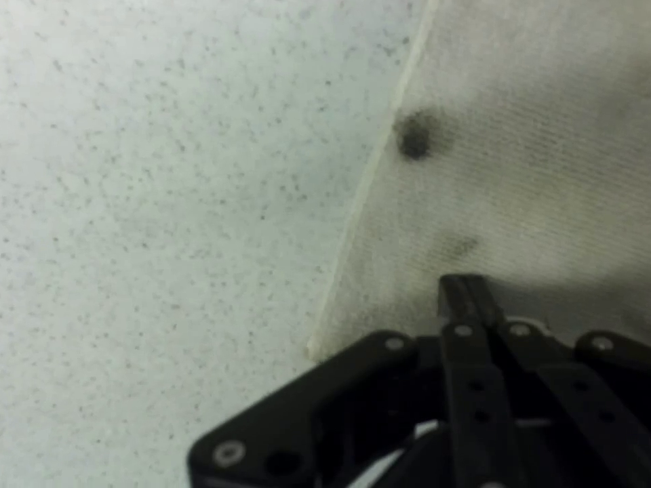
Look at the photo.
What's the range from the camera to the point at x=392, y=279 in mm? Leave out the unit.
173
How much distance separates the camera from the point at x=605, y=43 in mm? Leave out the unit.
134
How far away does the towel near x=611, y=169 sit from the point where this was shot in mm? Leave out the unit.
147
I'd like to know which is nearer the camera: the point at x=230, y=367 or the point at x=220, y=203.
point at x=220, y=203
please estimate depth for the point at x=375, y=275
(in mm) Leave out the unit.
173
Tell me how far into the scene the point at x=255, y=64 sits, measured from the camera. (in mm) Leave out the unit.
152
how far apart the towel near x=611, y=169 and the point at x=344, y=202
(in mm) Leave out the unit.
84
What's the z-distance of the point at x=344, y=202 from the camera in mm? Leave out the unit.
165
